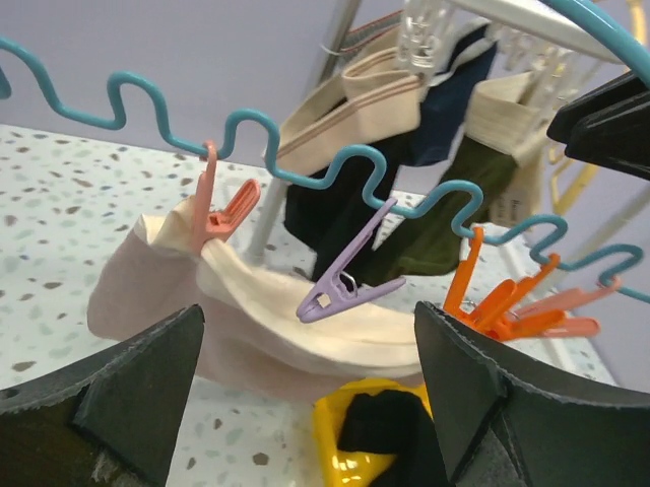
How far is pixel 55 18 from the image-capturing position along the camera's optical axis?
21.51 inches

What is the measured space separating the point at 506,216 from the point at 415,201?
559 mm

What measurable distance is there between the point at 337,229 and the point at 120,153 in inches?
19.92

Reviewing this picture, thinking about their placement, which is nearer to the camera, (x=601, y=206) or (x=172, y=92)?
(x=172, y=92)

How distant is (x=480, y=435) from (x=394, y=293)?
0.626 meters

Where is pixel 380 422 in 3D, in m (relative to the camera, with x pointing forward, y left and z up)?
(0.494, -0.061, -0.221)

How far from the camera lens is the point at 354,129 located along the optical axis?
30.3 centimetres

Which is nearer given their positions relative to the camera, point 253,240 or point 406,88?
point 406,88

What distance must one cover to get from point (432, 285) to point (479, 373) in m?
0.691

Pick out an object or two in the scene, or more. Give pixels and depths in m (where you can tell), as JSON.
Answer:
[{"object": "salmon peg", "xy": [216, 225]}, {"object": "table", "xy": [244, 427], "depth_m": 0.472}, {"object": "purple peg", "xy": [350, 279]}, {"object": "pink-beige underwear", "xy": [307, 336]}]

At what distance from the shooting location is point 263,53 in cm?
63.5

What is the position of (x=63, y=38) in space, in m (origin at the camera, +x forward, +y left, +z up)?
(0.565, 0.387, 0.302)

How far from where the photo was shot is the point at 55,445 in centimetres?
6.7

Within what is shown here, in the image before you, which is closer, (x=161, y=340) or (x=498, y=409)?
(x=498, y=409)

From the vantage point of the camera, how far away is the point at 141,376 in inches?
3.87

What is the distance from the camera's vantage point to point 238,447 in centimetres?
45.6

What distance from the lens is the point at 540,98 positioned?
313 millimetres

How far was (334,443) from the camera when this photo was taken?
489 millimetres
